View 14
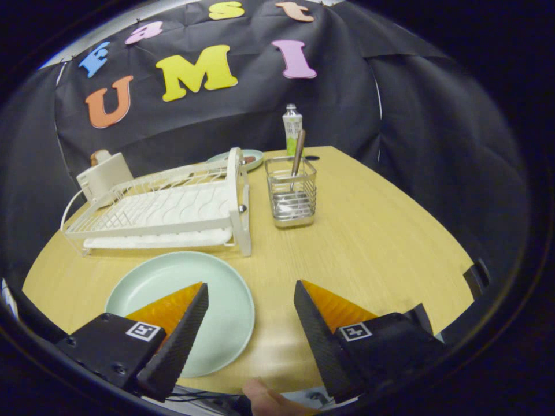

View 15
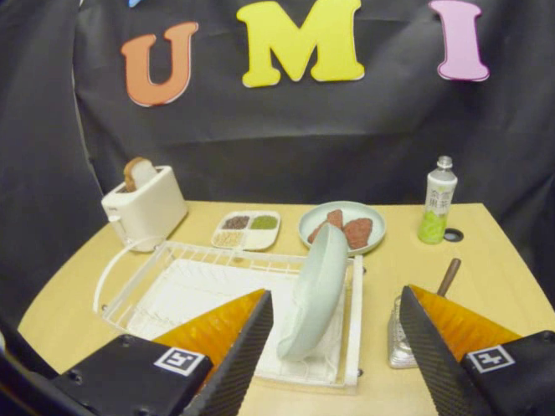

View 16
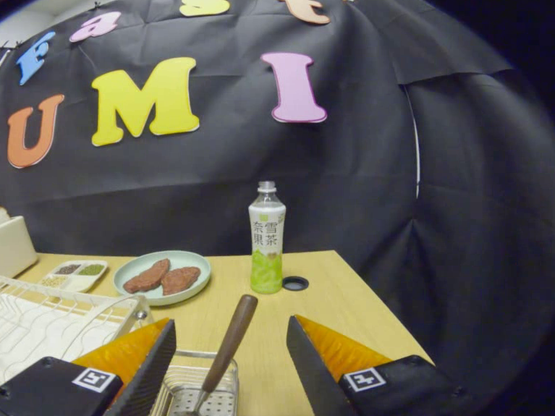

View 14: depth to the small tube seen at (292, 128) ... 50.0 cm
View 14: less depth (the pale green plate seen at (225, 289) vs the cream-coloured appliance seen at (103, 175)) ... the pale green plate
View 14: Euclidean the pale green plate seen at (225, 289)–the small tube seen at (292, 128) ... 49.6 cm
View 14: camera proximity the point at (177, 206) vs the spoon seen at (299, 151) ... the spoon seen at (299, 151)
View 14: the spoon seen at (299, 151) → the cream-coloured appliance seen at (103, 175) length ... 60.4 cm
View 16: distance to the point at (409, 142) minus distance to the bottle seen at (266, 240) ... 32.1 cm
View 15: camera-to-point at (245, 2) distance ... 51.6 cm
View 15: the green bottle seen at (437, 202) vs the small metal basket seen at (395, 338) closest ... the small metal basket
